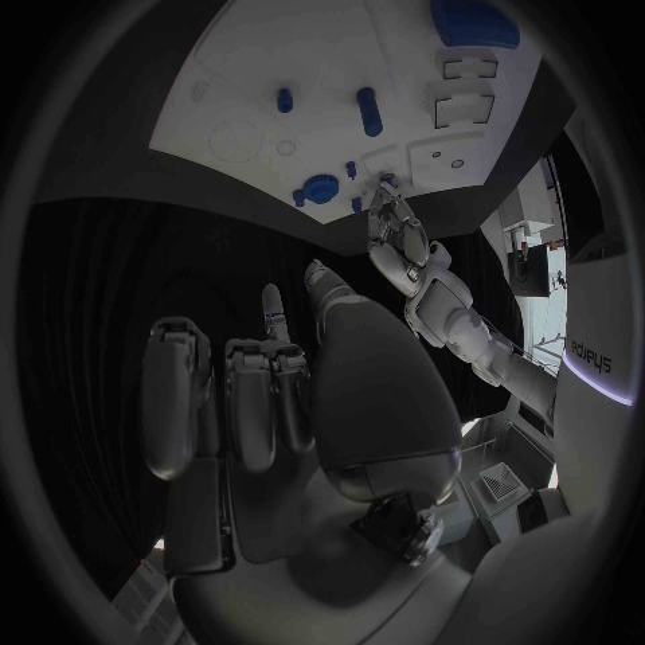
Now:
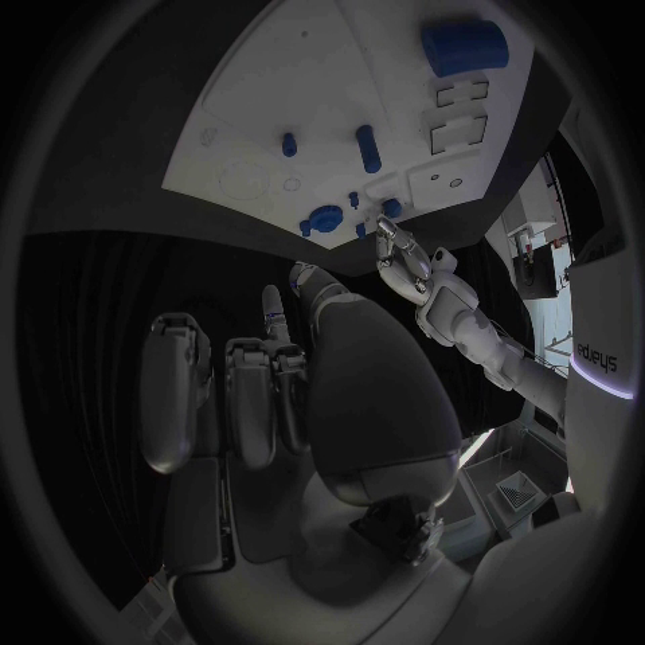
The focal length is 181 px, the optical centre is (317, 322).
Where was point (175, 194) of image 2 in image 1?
[163, 155]
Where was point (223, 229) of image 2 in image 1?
[213, 195]
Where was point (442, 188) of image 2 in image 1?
[443, 168]
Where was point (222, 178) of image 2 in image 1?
[212, 137]
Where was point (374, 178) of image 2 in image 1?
[373, 147]
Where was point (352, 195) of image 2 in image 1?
[350, 165]
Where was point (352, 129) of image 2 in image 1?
[353, 90]
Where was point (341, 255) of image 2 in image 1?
[335, 232]
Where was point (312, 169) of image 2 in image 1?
[308, 132]
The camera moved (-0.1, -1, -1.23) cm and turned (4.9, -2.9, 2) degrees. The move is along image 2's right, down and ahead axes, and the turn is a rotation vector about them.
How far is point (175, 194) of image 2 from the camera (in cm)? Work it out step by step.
Same point in image 1: (163, 155)
Lens distortion: too large to triangulate
Depth by eye ≈ 16.6 cm
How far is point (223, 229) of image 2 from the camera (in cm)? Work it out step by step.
Same point in image 1: (213, 195)
Lens distortion: too large to triangulate
Depth by eye ≈ 27.8 cm
